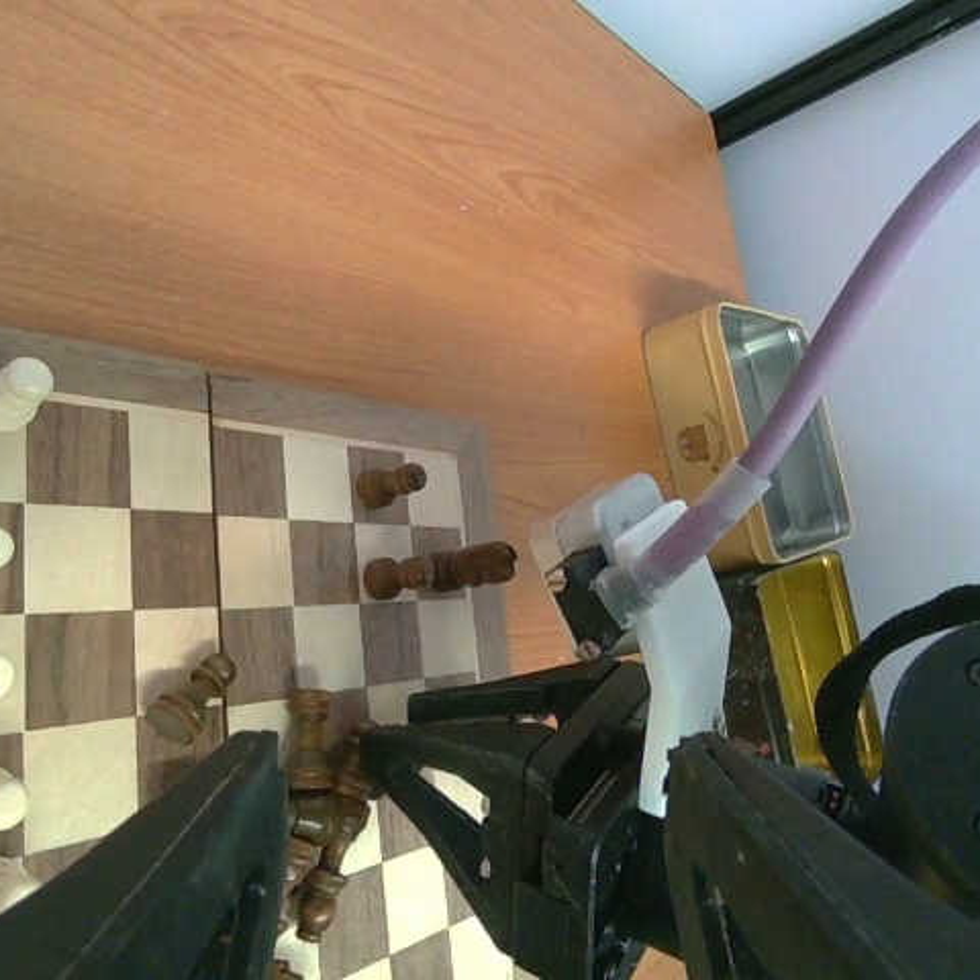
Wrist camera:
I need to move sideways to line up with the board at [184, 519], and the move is nine centimetres to the left.
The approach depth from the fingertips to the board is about fifteen centimetres.
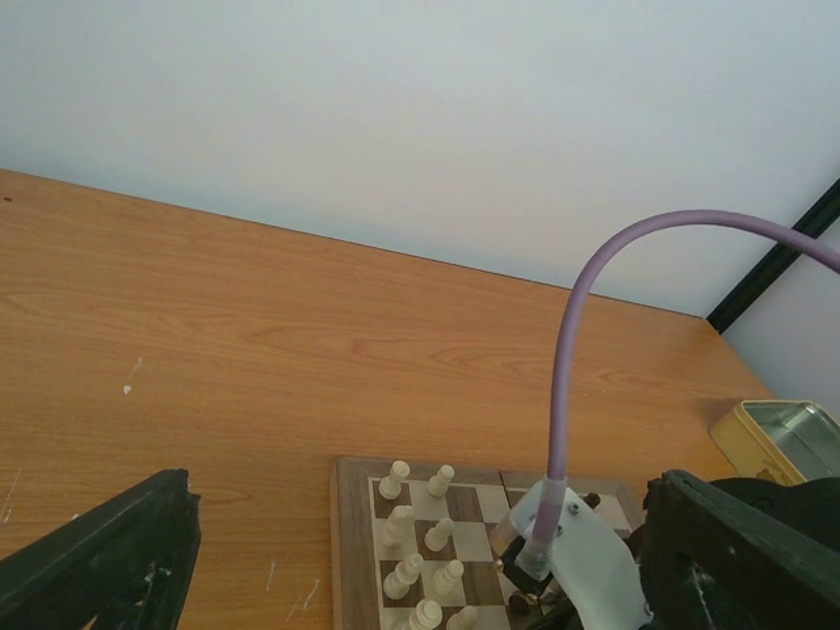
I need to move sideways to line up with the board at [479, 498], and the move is five centimetres to the right.
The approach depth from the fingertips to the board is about twenty-five centimetres.
